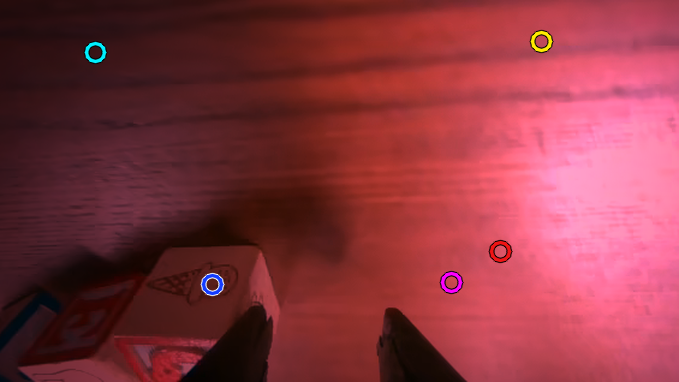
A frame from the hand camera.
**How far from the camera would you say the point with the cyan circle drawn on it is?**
Approximately 8.2 centimeters.

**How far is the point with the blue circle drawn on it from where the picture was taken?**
Approximately 10.2 centimeters.

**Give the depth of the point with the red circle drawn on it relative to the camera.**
Approximately 10.4 centimeters.

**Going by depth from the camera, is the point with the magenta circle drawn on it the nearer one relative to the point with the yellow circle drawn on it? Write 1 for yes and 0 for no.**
0

